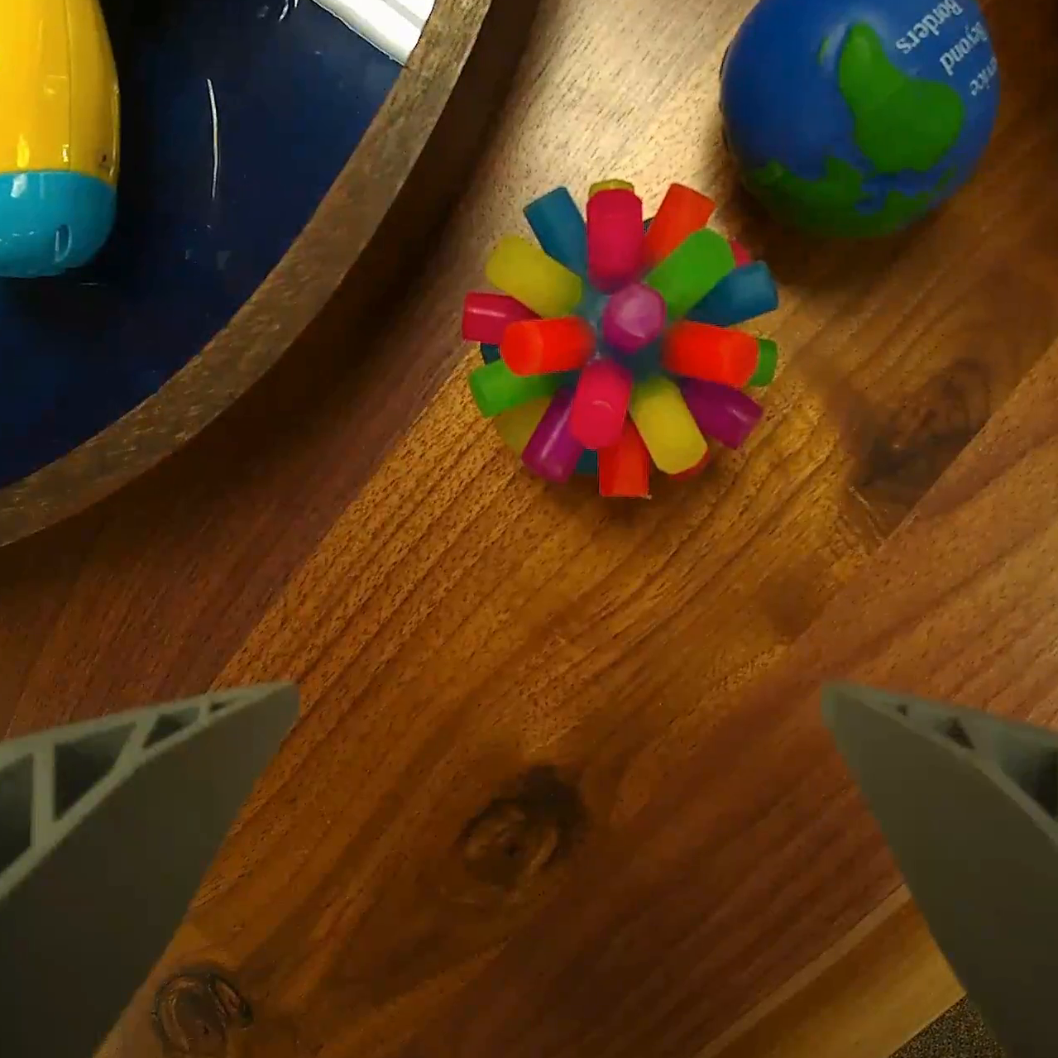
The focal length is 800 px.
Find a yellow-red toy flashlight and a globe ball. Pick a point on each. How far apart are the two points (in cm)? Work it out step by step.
Yellow-red toy flashlight: at (14, 22), depth ≈ 16.8 cm
Globe ball: at (861, 91), depth ≈ 15.6 cm
Gap across the image ≈ 19.3 cm
Depth gap = 16.8 - 15.6 = 1.2 cm
Distance = sqrt(gap across the image^2 + depth gap^2) = sqrt(19.3^2 + 1.2^2) = 19.3 cm
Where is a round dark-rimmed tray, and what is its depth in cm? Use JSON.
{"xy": [416, 138], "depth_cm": 18.1}
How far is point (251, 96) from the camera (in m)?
0.22
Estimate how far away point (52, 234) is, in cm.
18.5
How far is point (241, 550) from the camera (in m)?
0.24
